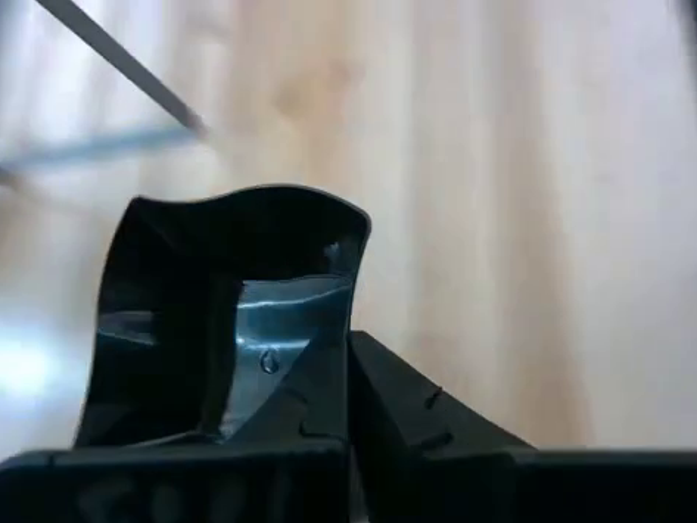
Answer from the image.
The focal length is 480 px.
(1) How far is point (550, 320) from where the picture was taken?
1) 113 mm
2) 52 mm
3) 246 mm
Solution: 3) 246 mm
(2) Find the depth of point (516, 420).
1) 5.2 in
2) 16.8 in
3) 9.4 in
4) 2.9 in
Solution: 3) 9.4 in
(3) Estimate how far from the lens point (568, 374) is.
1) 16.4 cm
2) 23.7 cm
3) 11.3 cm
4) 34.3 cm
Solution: 2) 23.7 cm
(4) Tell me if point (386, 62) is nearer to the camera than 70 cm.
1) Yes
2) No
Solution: 1) Yes
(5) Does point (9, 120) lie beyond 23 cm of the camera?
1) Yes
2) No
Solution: 1) Yes
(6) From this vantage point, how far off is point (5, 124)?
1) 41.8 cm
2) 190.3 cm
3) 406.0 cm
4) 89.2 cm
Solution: 1) 41.8 cm
